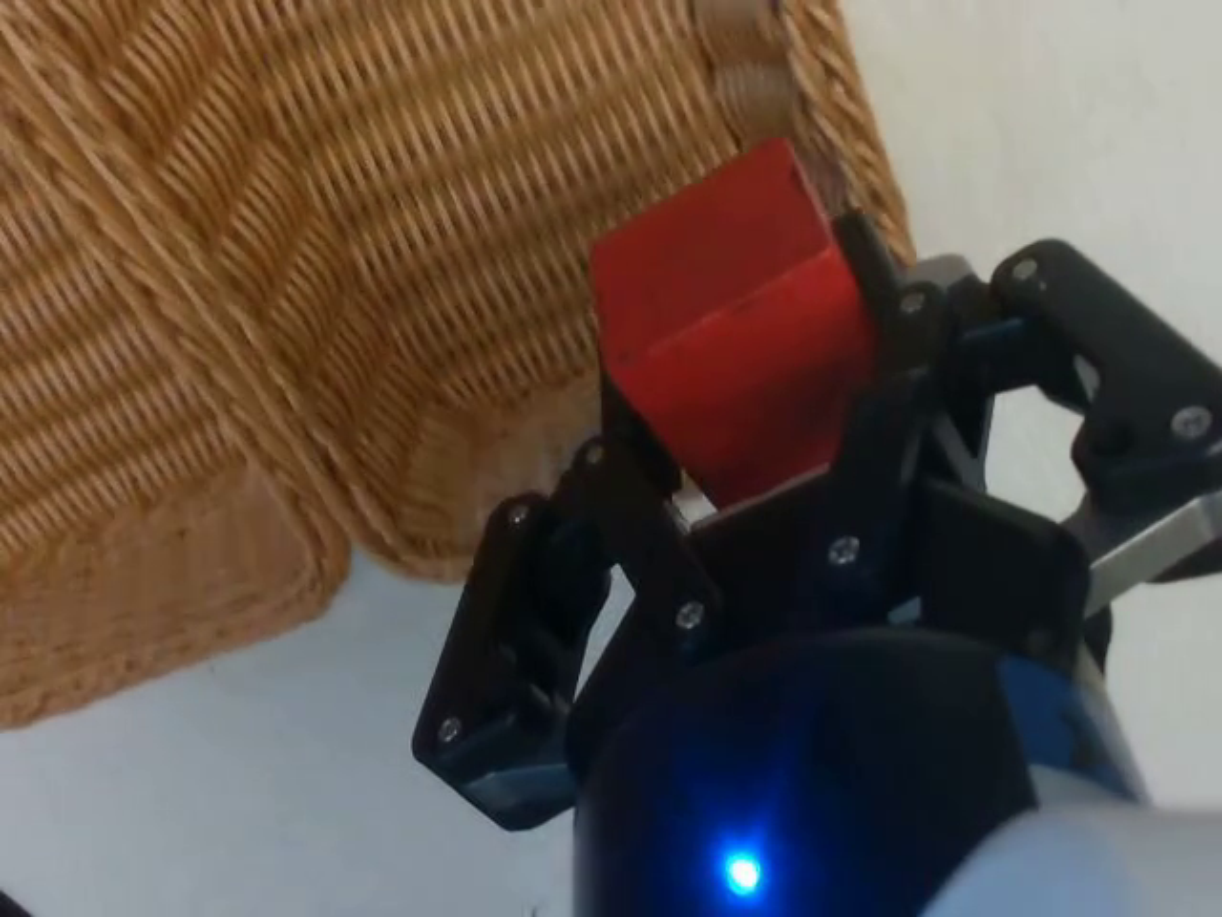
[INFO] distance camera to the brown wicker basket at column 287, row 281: 0.349 m
